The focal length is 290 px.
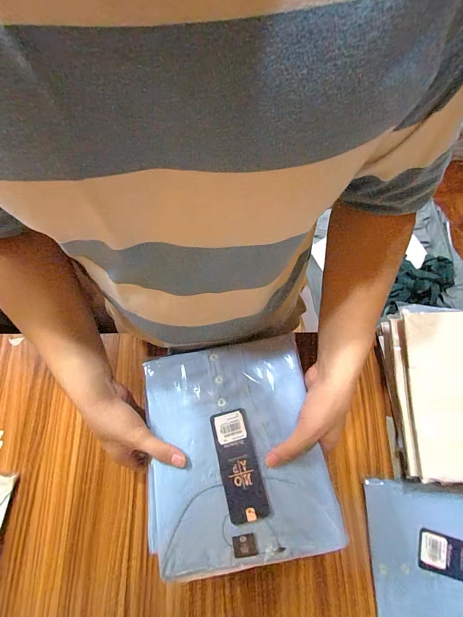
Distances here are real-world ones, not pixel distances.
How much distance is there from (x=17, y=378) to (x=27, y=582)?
0.968 ft

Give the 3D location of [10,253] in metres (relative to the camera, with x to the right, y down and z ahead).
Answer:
(-0.250, -0.062, 0.323)

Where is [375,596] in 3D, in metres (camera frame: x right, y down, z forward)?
(0.193, 0.387, 0.385)

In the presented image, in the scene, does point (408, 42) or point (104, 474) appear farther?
point (104, 474)

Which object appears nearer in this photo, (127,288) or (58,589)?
(127,288)

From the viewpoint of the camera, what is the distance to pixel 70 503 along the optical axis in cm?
44.0

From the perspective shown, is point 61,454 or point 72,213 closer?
point 72,213

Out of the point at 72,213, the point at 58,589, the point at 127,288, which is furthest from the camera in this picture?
the point at 58,589

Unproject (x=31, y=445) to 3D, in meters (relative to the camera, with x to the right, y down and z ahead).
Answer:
(-0.325, 0.223, 0.465)

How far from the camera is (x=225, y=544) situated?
0.323 m

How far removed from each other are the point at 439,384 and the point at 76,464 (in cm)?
54.6

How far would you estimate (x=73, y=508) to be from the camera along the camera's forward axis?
1.440 feet

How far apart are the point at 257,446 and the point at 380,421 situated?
0.752ft

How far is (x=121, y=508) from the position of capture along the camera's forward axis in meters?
0.437

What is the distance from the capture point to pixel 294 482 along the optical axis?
0.337 meters

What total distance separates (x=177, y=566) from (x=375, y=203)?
1.476 ft

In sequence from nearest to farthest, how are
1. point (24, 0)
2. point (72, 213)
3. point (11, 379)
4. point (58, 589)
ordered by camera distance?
1. point (24, 0)
2. point (72, 213)
3. point (58, 589)
4. point (11, 379)

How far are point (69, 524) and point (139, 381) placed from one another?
226 mm

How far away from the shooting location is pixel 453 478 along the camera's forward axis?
0.340m

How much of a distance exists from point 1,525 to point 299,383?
0.483 meters

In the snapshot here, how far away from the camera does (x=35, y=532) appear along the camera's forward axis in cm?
42.8

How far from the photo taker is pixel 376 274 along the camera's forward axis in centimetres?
32.4

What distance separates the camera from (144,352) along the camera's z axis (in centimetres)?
50.8
